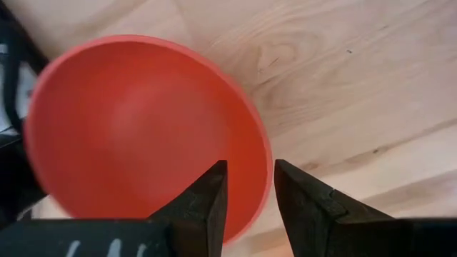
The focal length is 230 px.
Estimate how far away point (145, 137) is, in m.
0.19
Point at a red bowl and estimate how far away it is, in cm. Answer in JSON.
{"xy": [141, 114], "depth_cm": 18.7}
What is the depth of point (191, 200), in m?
0.07
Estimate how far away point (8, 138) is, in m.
0.14
